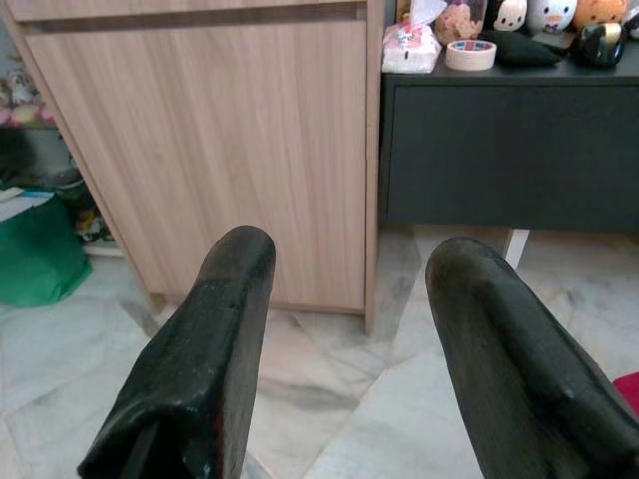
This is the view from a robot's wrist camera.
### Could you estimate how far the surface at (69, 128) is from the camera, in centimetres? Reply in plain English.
The depth of the surface at (69, 128) is 73 cm.

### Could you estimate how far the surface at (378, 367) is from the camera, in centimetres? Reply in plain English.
The depth of the surface at (378, 367) is 92 cm.

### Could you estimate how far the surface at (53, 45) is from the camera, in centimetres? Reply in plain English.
The depth of the surface at (53, 45) is 63 cm.

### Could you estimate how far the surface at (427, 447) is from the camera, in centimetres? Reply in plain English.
The depth of the surface at (427, 447) is 78 cm.

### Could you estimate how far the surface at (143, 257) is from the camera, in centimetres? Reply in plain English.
The depth of the surface at (143, 257) is 93 cm.

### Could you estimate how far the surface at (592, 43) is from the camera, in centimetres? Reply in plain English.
The depth of the surface at (592, 43) is 73 cm.

